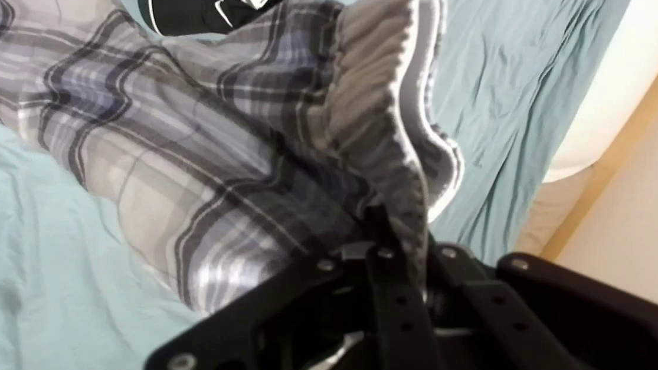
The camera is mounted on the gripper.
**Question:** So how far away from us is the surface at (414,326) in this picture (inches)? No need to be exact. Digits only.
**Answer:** 4

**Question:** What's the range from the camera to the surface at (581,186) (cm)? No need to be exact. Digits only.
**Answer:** 128

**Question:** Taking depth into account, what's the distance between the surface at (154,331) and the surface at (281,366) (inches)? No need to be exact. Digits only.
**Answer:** 38

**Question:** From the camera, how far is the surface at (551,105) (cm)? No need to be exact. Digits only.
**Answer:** 116

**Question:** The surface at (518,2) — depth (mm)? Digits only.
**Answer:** 1042

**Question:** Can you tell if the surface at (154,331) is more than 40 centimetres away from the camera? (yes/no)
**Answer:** Yes.

